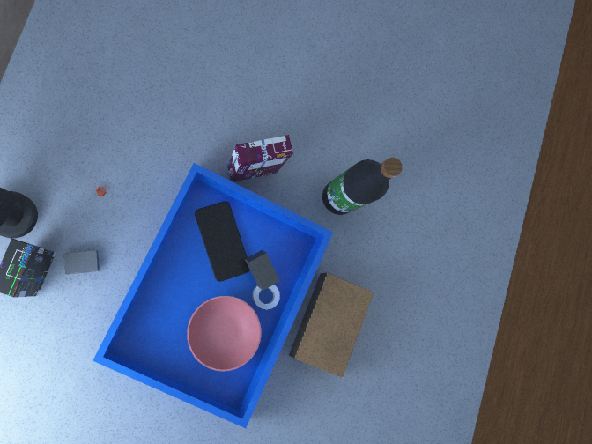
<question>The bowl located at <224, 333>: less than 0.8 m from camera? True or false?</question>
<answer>False.</answer>
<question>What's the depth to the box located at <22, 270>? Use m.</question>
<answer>Around 0.892 m.</answer>
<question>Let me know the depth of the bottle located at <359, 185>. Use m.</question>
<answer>Around 0.977 m.</answer>
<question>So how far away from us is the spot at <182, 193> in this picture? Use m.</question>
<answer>Around 1.044 m.</answer>
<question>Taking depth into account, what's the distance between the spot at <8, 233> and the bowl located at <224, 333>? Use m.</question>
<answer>Around 0.441 m.</answer>
